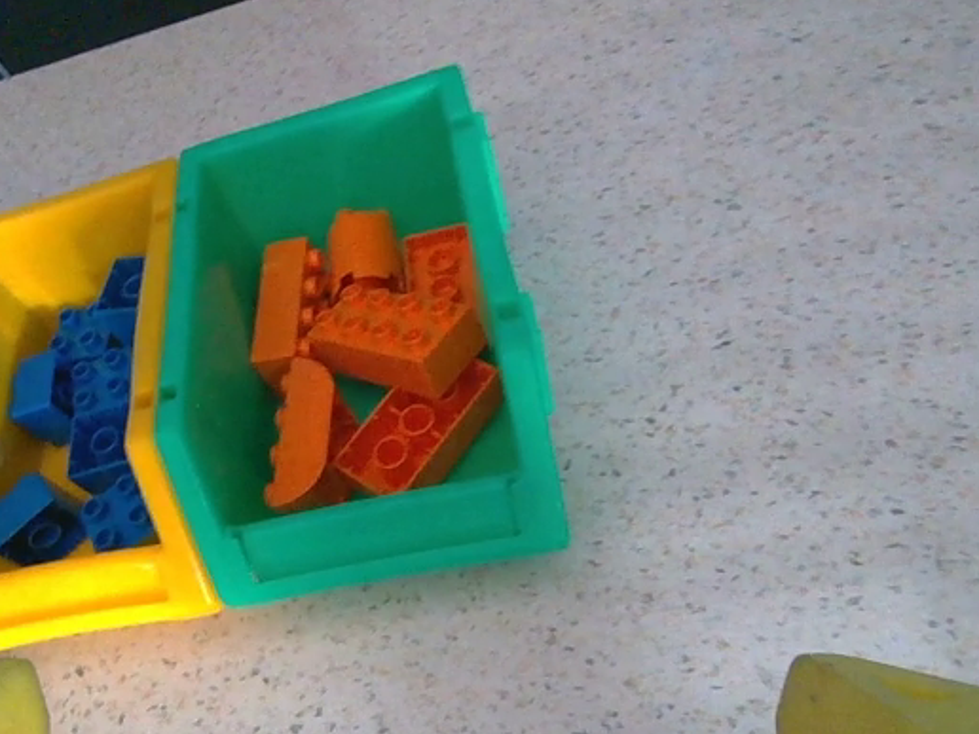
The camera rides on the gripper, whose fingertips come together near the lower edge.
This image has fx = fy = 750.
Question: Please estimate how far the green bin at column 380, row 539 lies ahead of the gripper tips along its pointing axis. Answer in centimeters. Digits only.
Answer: 13.0

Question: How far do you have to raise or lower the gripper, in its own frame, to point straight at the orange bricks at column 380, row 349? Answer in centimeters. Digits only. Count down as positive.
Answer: 2.4

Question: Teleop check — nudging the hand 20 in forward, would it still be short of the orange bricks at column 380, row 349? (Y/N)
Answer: N.

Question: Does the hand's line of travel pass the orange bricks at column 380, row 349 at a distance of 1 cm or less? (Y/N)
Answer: N.

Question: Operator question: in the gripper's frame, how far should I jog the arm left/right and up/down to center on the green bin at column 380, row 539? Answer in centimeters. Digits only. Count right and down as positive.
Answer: (-0.8, 6.7)

